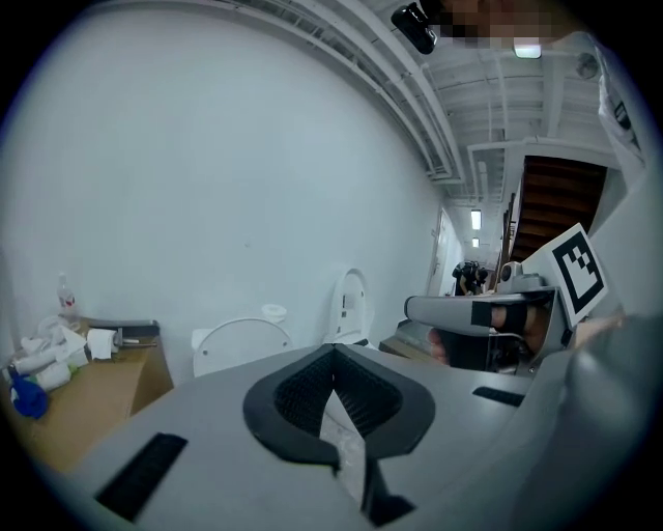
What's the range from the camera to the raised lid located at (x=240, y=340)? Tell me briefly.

The estimated depth of the raised lid located at (x=240, y=340) from the camera is 0.43m.

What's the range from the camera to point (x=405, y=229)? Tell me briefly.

The estimated depth of point (x=405, y=229) from the camera is 1.60m.

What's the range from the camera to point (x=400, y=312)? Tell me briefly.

The estimated depth of point (x=400, y=312) from the camera is 1.80m.

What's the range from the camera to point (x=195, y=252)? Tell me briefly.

The estimated depth of point (x=195, y=252) from the camera is 0.53m.

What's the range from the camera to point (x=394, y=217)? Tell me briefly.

The estimated depth of point (x=394, y=217) from the camera is 1.42m.

